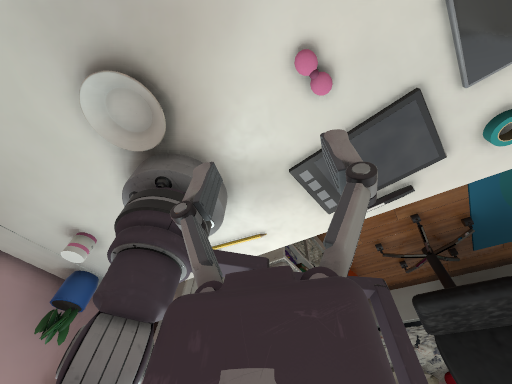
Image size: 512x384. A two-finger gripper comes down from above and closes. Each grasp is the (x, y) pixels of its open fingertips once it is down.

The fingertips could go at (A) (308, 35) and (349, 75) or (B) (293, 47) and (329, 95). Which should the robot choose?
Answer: B

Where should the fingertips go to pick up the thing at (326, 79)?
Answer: [[298, 85], [328, 58]]

